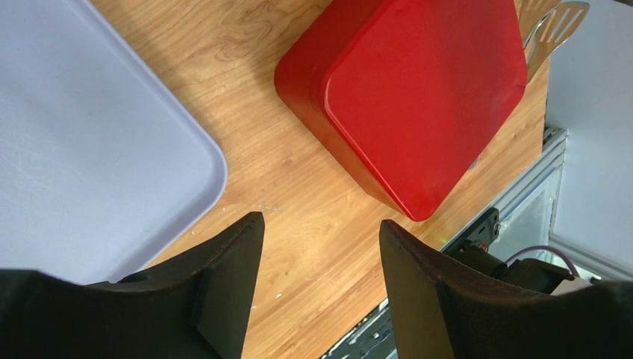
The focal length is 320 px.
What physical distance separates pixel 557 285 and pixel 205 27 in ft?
1.454

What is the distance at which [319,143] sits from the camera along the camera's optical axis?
0.285 m

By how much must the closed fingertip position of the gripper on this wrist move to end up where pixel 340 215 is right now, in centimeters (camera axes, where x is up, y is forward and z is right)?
(-1.5, 18.4, 2.0)

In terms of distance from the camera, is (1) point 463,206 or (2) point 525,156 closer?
(1) point 463,206

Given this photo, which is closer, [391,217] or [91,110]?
[91,110]

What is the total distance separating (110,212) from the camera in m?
0.210

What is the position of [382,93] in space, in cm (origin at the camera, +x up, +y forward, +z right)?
(6.0, 21.7, 4.0)

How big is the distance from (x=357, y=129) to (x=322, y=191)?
10.4 cm

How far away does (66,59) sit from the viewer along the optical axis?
0.559ft

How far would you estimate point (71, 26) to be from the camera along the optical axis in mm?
166

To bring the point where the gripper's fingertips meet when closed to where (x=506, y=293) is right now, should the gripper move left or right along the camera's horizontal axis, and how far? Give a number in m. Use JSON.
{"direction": "right", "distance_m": 0.039}

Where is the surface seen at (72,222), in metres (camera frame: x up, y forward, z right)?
(-0.025, 0.200, -0.157)

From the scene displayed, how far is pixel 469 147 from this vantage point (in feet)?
0.959

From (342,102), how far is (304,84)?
0.027m

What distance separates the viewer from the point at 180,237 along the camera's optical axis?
9.68 inches

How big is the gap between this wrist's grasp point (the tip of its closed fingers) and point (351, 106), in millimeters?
91

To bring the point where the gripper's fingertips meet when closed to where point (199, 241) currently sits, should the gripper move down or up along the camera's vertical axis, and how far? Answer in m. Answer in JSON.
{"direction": "down", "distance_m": 0.029}

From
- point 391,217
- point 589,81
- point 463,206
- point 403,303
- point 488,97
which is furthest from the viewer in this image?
point 589,81

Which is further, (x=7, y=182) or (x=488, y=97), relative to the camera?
(x=488, y=97)

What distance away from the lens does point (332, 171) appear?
0.305 meters

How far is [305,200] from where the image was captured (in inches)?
11.82

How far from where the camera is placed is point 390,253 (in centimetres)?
12.3

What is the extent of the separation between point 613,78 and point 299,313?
56.4cm

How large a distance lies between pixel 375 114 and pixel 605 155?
56.2 centimetres

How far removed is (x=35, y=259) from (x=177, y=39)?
0.529 ft

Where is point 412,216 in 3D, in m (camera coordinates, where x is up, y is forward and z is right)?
(-0.030, 0.287, 0.080)

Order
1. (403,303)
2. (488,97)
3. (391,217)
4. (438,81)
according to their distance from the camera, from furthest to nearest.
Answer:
1. (391,217)
2. (488,97)
3. (438,81)
4. (403,303)
